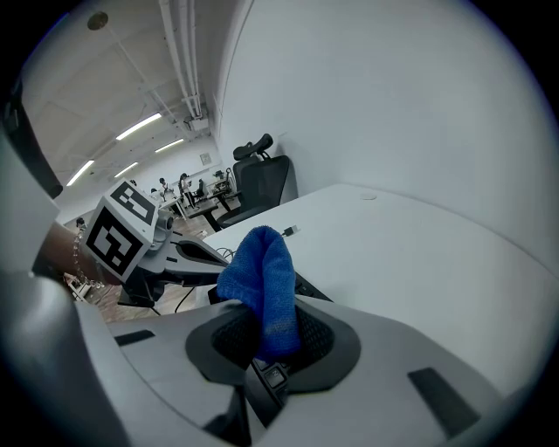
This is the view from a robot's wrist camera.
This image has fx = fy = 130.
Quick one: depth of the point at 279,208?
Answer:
46.6 centimetres
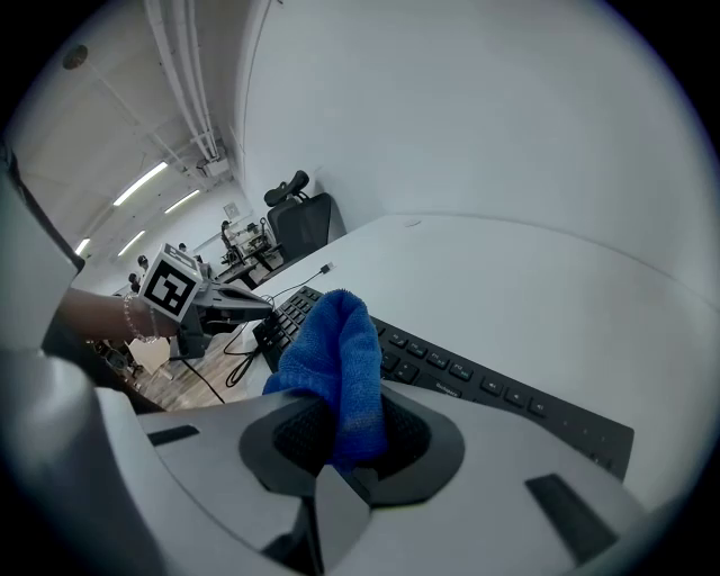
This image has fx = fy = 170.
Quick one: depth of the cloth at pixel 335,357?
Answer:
9.8 centimetres
